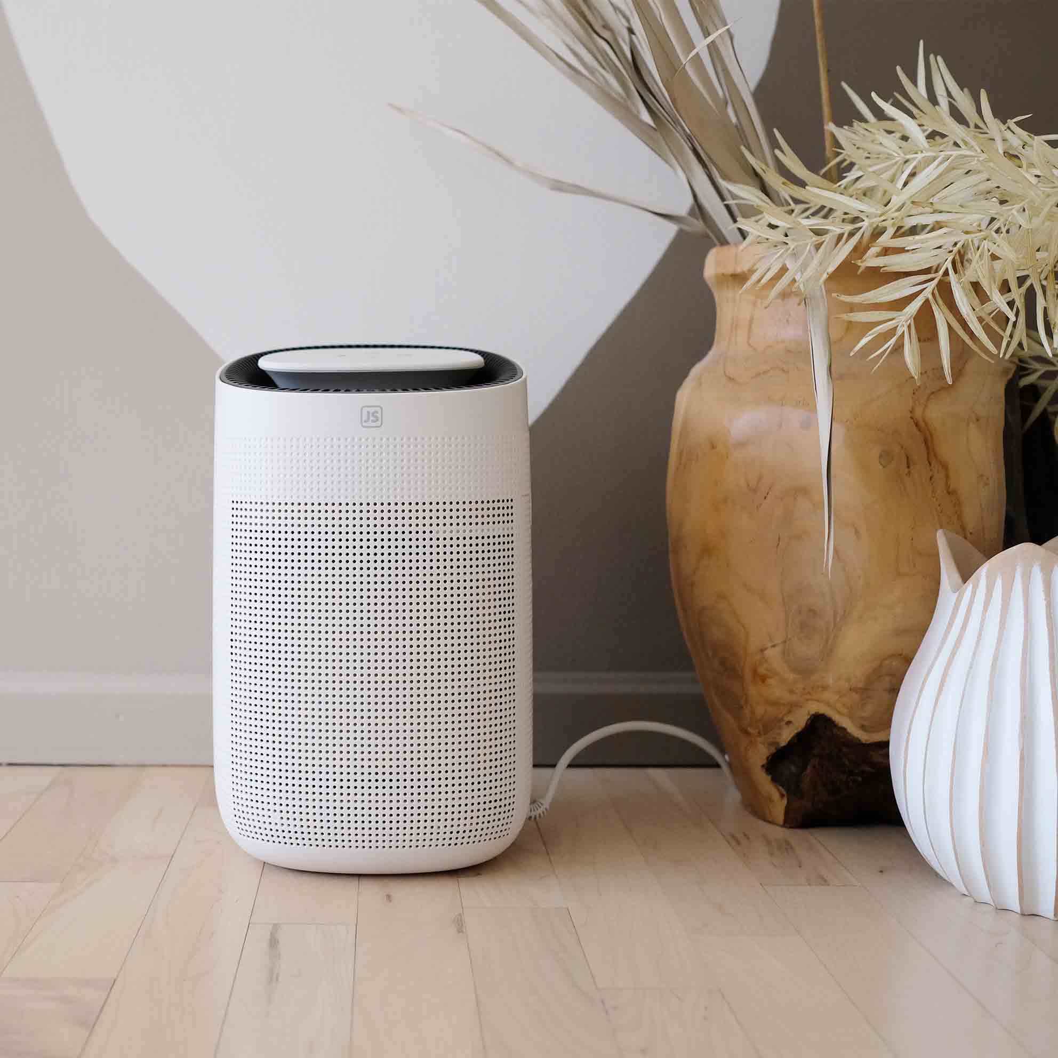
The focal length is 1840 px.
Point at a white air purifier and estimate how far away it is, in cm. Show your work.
Location: (370, 608)
Edge pixels: (370, 346), (375, 871)
Size in pixels = √((375 − 370)² + (871 − 346)²) = 525 px
Physical size ≈ 33.4 cm
Depth = focal length × physical size / size in pixels = 1840 × 33.4 / 525 = 117.1 cm
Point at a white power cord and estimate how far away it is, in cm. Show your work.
Location: (620, 729)
Edge pixels: (529, 805), (700, 735)
Size in pixels = √((700 − 529)² + (805 − 735)²) = 185 px
Physical size ≈ 13.7 cm
Depth = focal length × physical size / size in pixels = 1840 × 13.7 / 185 = 136.3 cm
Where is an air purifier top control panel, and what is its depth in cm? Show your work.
Location: (370, 367)
Edge pixels: (261, 367), (482, 365)
Size in pixels = √((482 − 261)² + (367 − 365)²) = 221 px
Physical size ≈ 14.5 cm
Depth = focal length × physical size / size in pixels = 1840 × 14.5 / 221 = 120.7 cm
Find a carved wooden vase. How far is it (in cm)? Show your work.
Location: (769, 538)
Edge pixels: (799, 822), (841, 267)
Size in pixels = √((841 − 799)² + (822 − 267)²) = 557 px
Physical size ≈ 37.4 cm
Depth = focal length × physical size / size in pixels = 1840 × 37.4 / 557 = 123.5 cm
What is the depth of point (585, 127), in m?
1.44
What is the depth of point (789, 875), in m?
1.20
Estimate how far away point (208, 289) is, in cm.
143.2
